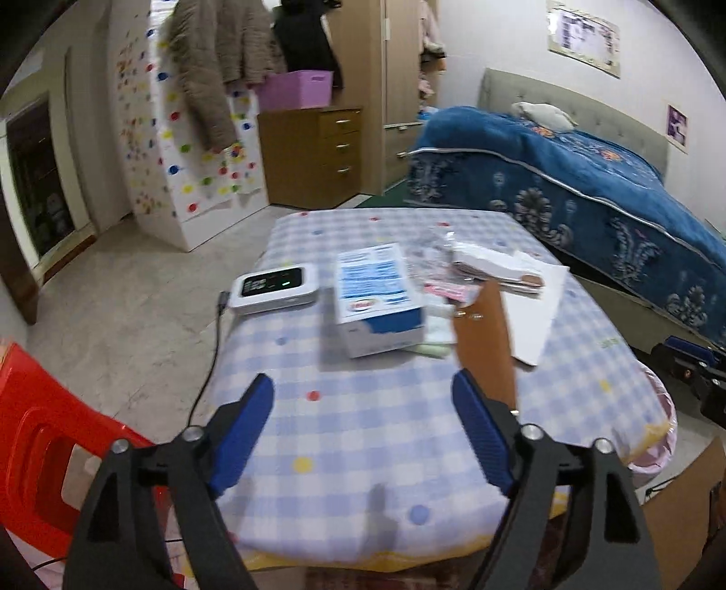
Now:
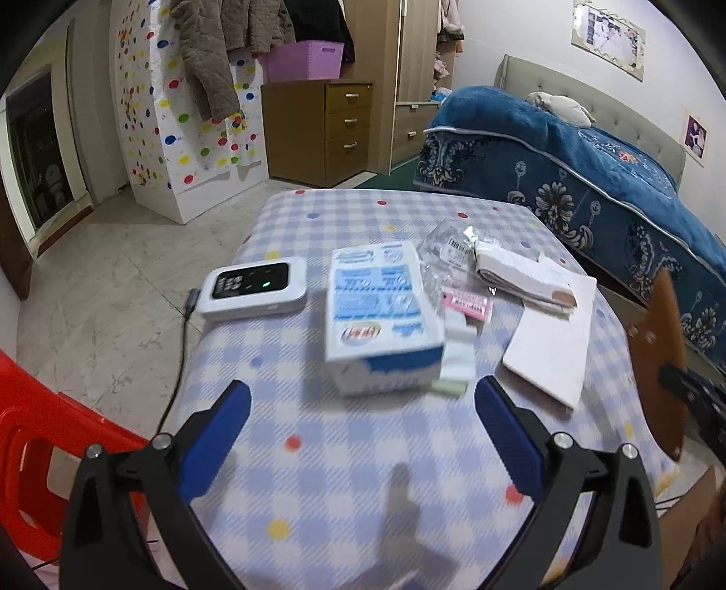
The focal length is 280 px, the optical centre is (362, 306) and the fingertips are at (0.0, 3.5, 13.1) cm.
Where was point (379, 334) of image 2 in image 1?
[376, 304]
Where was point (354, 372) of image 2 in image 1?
[358, 334]
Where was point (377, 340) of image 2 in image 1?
[374, 307]
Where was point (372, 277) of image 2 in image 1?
[369, 270]
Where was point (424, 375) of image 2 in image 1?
[412, 335]
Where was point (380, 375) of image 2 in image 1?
[379, 335]
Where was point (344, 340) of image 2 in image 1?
[349, 309]
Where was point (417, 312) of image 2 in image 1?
[404, 290]
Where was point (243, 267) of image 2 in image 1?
[265, 272]
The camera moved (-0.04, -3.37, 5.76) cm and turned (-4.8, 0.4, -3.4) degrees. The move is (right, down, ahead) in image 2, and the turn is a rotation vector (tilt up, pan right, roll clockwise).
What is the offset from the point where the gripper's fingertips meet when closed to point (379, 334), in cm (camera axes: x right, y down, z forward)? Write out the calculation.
Same point in image 1: (376, 304)
Lens distortion: small
With the camera's turn undone = (376, 304) rotated by (4.8, -0.4, 3.4) degrees = (375, 281)
Parallax in y = 281 - 334 = -53 px
Pixels from centre = 281 - 306 = -25 px
Depth = (focal length · move down - pixels from centre · move ahead) / parallax = (280 · (-3.37) - (-25) · 5.76) / (-53) = (-943.6 - (-144)) / (-53) = -799.6 / (-53) = 15.1 cm
Right of the camera = (x - centre x) · depth / focal length = (379 - 362) · 15.1 / 280 = 0.9 cm
Down from the camera = (y - centre y) · depth / focal length = (334 - 306) · 15.1 / 280 = 1.5 cm
Offset = (right, down, depth) - fingertips = (0.9, 1.5, 15.1) - (0.0, 3.5, 13.1) = (0.9, -2.0, 2.0) cm
Would the fingertips close on that exact spot? no
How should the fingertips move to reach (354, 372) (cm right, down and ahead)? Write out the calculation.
Same point in image 1: (358, 334)
Lens distortion: small
With the camera's turn undone = (358, 334) rotated by (4.8, -0.4, 3.4) degrees = (355, 310)
Parallax in y = 310 - 372 = -62 px
Pixels from centre = 310 - 306 = 4 px
Depth = (focal length · move down - pixels from centre · move ahead) / parallax = (280 · (-3.37) - 4 · 5.76) / (-62) = (-943.6 - 23.04) / (-62) = -966.64 / (-62) = 15.6 cm
Right of the camera = (x - centre x) · depth / focal length = (354 - 362) · 15.6 / 280 = -0.4 cm
Down from the camera = (y - centre y) · depth / focal length = (372 - 306) · 15.6 / 280 = 3.7 cm
Offset = (right, down, depth) - fingertips = (-0.4, 3.7, 15.6) - (0.0, 3.5, 13.1) = (-0.4, 0.2, 2.5) cm
Would the fingertips close on that exact spot? no
